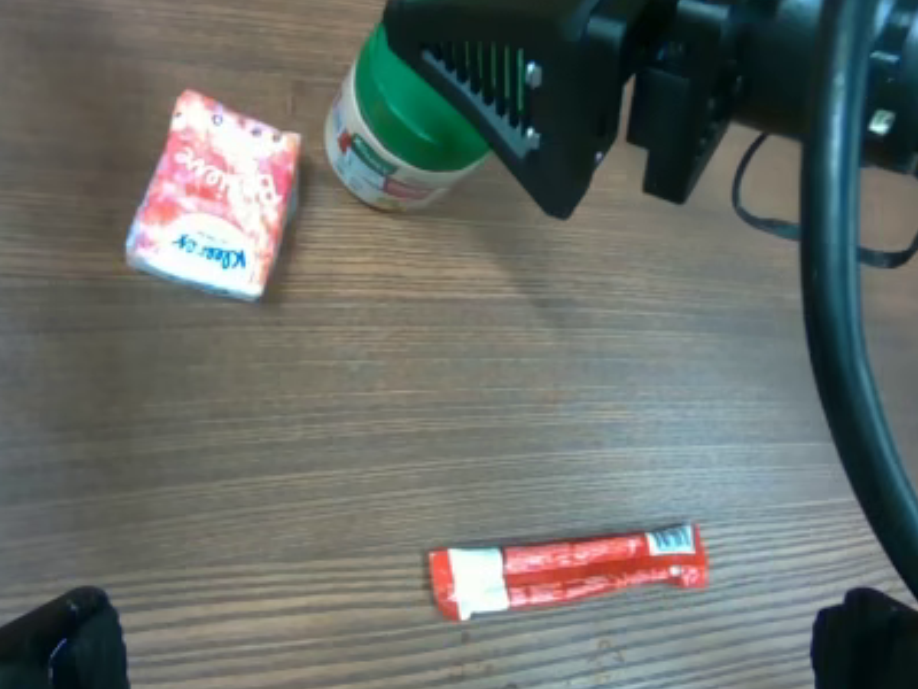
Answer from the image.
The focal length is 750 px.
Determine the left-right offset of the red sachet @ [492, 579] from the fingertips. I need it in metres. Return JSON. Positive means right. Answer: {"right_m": 0.006}
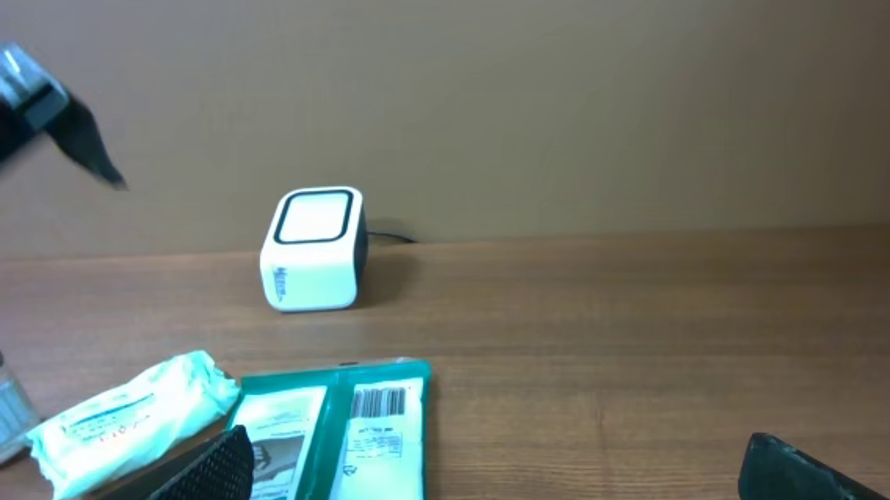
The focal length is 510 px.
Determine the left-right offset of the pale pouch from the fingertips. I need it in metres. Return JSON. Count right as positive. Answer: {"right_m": -0.242}
